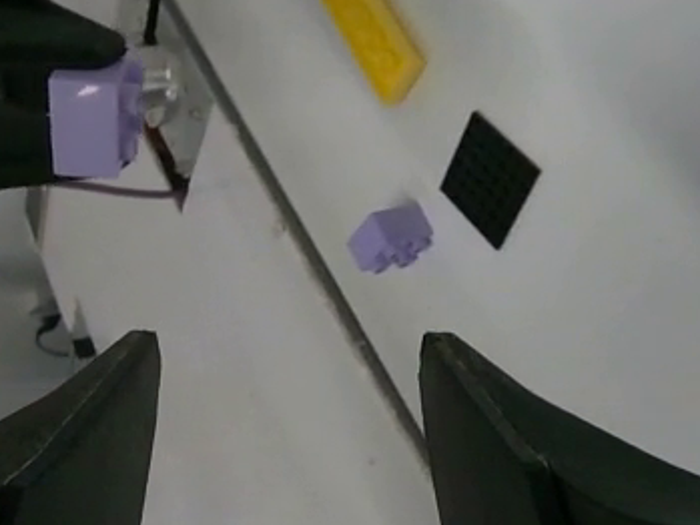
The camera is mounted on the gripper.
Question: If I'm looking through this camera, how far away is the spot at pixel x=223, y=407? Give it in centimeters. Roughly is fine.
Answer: roughly 68 centimeters

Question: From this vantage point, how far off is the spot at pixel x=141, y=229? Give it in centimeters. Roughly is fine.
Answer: roughly 78 centimeters

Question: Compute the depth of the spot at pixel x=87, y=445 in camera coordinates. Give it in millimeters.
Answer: roughly 97 millimeters

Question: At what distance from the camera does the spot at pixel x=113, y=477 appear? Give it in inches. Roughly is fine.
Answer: roughly 4 inches

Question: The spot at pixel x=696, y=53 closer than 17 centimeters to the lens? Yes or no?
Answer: no

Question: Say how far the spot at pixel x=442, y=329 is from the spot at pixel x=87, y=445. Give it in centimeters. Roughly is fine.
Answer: roughly 34 centimeters

